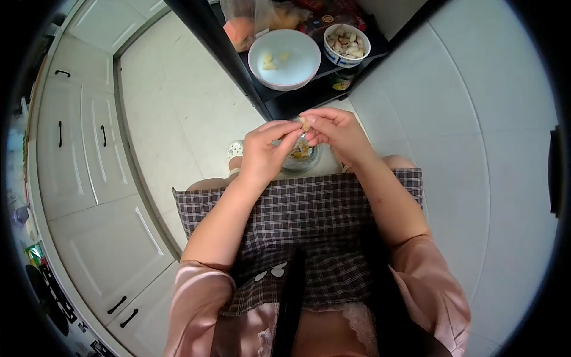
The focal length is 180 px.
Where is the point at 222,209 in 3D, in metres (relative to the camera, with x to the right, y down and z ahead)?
(-0.105, 0.062, 0.289)

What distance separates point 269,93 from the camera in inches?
12.97

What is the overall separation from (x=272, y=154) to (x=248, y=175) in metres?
0.049

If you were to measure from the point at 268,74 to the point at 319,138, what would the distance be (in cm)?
16.5

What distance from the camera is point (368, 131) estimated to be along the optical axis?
2.523 feet

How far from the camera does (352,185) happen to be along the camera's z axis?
37.5 cm

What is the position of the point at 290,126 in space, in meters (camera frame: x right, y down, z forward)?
(0.008, -0.070, 0.281)

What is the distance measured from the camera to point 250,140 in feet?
0.869

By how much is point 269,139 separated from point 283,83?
0.138 m

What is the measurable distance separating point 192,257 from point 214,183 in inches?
7.56

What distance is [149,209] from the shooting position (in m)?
0.790

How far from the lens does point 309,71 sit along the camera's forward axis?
329 mm

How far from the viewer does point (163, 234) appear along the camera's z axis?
0.819 metres

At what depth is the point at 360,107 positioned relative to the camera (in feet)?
2.303

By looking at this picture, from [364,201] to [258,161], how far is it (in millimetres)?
252

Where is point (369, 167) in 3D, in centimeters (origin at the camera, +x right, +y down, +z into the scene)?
(13.0, -0.7, 26.2)

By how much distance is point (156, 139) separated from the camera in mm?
824
